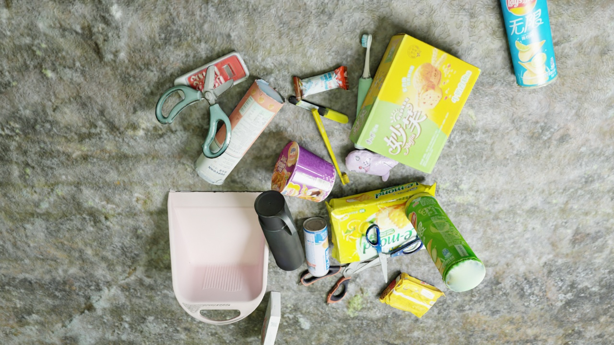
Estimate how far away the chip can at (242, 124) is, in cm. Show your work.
Edges: (273, 88), (204, 180)
Actual size parallel to the image plane ≈ 22.0 cm
Size in pixels = √((273 − 204)² + (180 − 88)²) = 115 px
Focal length ≈ 440 px
Distance = focal length × actual size ÷ size in pixels = 440 × 22.0 ÷ 115 = 84.2 cm
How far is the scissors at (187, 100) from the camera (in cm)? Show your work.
Edges: (161, 95), (228, 144)
Actual size parallel to the image plane ≈ 15.3 cm
Size in pixels = √((228 − 161)² + (144 − 95)²) = 83 px
Distance = focal length × actual size ÷ size in pixels = 440 × 15.3 ÷ 83 = 81.1 cm
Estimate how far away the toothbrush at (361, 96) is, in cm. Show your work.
Edges: (368, 34), (360, 149)
Actual size parallel to the image plane ≈ 21.9 cm
Size in pixels = √((368 − 360)² + (149 − 34)²) = 115 px
Distance = focal length × actual size ÷ size in pixels = 440 × 21.9 ÷ 115 = 83.8 cm
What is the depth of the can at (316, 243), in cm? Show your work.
Edges: (314, 216), (318, 277)
Actual size parallel to the image plane ≈ 13.7 cm
Size in pixels = √((318 − 314)² + (277 − 216)²) = 61 px
Distance = focal length × actual size ÷ size in pixels = 440 × 13.7 ÷ 61 = 98.8 cm
